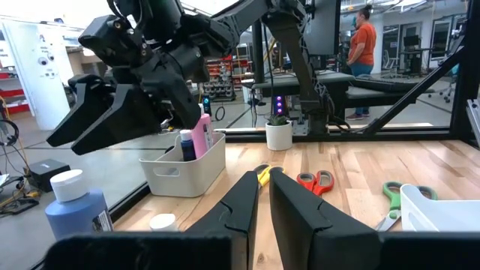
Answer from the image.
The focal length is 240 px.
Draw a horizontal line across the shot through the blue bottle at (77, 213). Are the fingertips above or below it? Above
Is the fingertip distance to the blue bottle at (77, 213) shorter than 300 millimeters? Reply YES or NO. YES
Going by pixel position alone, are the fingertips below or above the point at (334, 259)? Above
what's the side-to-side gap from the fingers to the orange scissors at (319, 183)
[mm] Right: 142 millimeters
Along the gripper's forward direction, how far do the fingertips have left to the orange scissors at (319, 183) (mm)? Around 327 millimeters
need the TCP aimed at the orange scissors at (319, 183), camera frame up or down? Down
